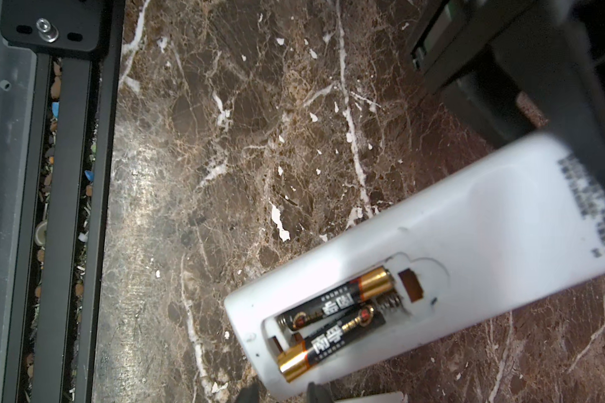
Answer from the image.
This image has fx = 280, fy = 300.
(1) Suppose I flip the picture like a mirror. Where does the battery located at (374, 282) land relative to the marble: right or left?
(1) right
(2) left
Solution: 2
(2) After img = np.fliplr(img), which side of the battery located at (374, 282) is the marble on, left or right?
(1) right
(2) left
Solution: 1
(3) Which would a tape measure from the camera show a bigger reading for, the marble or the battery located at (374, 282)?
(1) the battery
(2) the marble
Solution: 2
